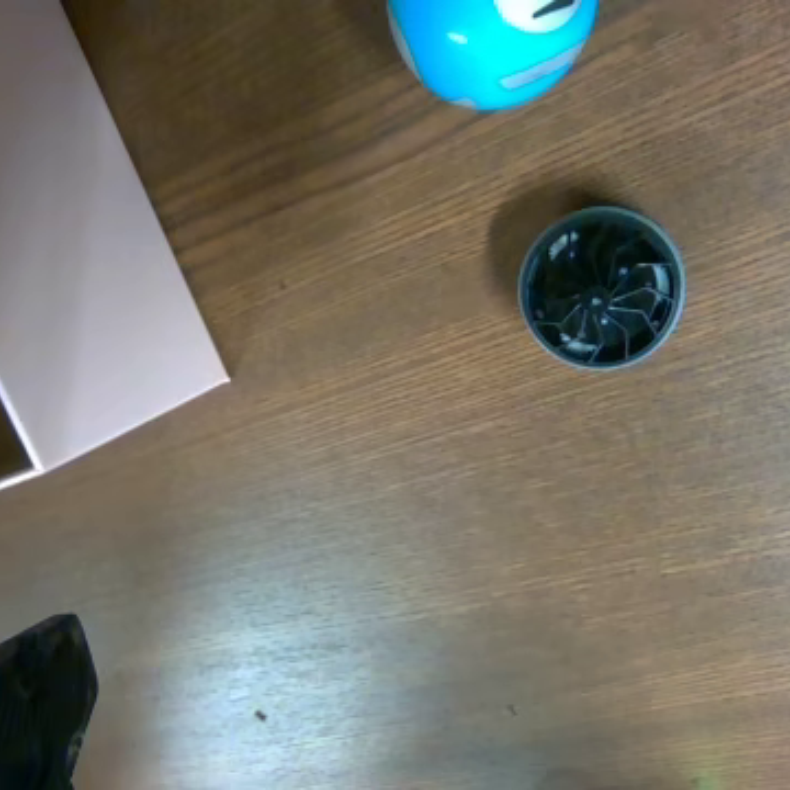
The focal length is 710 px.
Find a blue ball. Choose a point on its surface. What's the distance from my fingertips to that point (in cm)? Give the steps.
Where the fingertips would meet: pixel (433, 653), depth ~ 9.5 cm
Blue ball: pixel (488, 51), depth ~ 19.2 cm
Forward = object depth - fingertip depth = 19.2 - 9.5 = 9.7 cm
Right of the fingertips ~ 1.5 cm
Down from the fingertips ~ -12.7 cm
Straight-line distance = sqrt(forward**2 + right**2 + down**2) = sqrt(9.7**2 + 1.5**2 + (-12.7)**2) = 16.1 cm
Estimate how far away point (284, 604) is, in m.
0.34
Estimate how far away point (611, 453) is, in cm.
27.1
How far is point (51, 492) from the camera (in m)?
0.36
